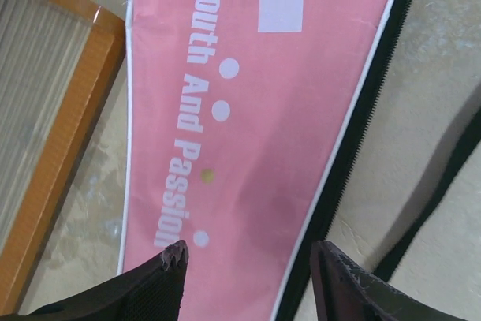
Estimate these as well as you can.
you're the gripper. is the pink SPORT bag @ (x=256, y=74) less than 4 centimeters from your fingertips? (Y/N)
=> N.
